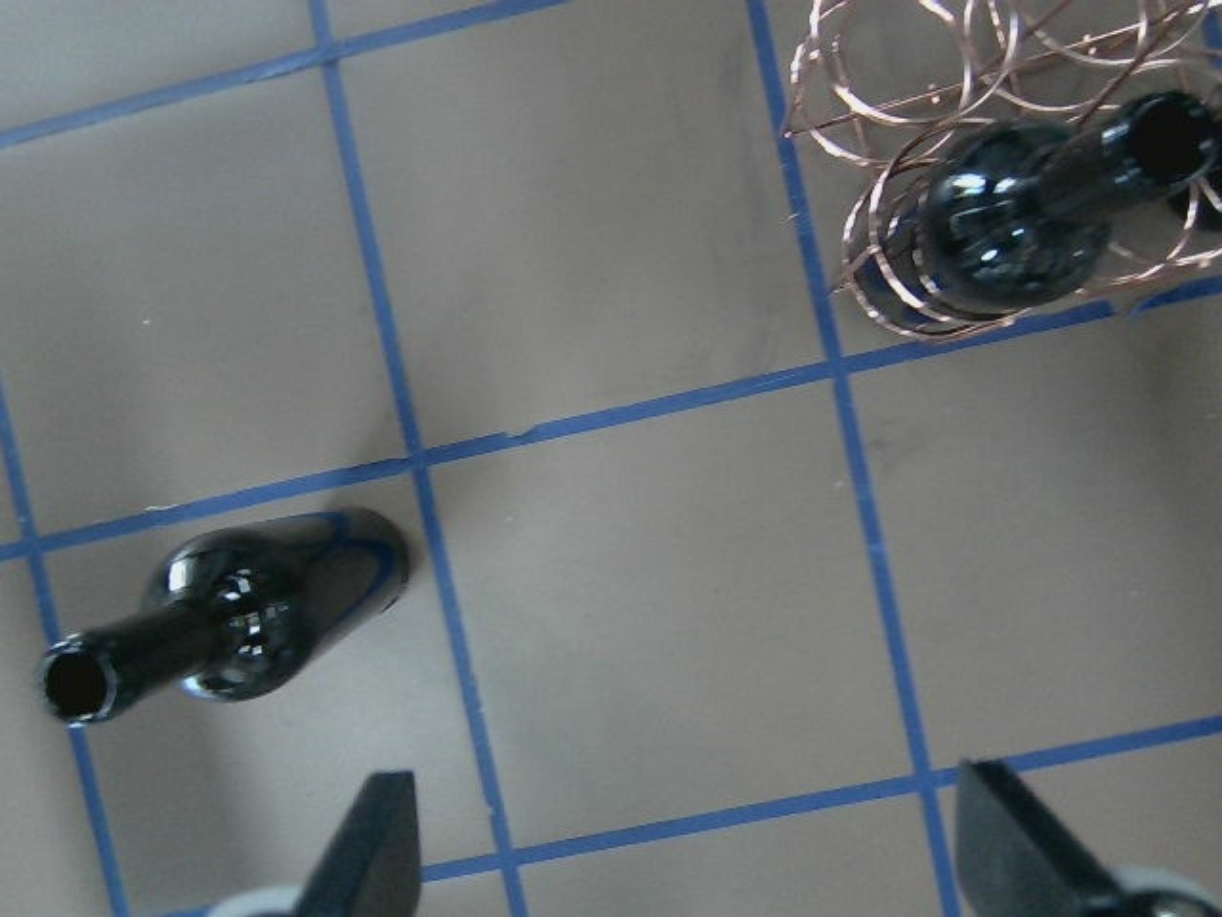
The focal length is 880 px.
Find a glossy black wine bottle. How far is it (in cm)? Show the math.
Location: (252, 600)
Edges: (208, 536), (239, 699)
Span in pixels = √((239 − 208)² + (699 − 536)²) = 166 px
Physical span ≈ 6.6 cm
Depth = focal length × physical span / span in pixels = 880 × 6.6 / 166 = 35.0 cm
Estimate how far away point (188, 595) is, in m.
0.328
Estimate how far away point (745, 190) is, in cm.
49.2
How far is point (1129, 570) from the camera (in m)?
0.488
